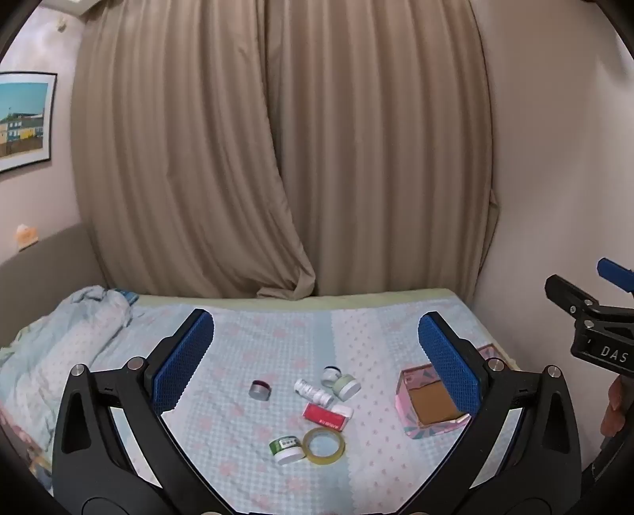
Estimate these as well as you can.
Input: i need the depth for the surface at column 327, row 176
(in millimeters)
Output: 888 mm
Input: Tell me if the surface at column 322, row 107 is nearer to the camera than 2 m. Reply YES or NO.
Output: YES
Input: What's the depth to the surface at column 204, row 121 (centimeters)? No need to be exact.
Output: 72 cm
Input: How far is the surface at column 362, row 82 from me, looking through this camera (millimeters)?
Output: 744 mm
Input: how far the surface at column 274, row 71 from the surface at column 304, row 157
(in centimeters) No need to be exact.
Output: 36 cm
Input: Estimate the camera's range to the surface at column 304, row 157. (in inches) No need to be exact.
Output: 35 in
